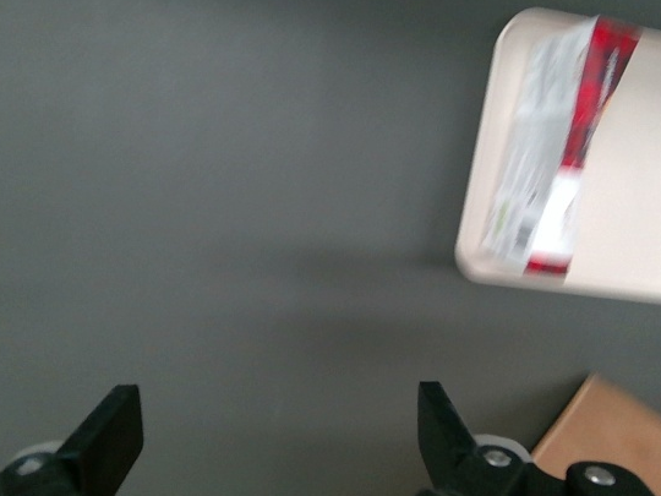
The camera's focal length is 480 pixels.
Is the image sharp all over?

No, parts of it look blurry, especially the printing on the package.

Figure out the distance from the fingertips to the point located at (x=551, y=145).

Something like 0.355 m.

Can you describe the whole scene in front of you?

You are looking at a mostly empty dark grey surface, with your two black gripper fingers reaching in from the bottom edge. At the upper right is a pale tray with rounded corners, partly out of view, with a shiny package with red and white parts lying in it. A flat-looking brown object is partly visible at the lower right, behind your right finger.

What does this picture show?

It shows a pale tray holding a clear and red plastic package on a plain grey surface, with the two black fingers of your gripper at the bottom and part of a brown object in the lower right corner.

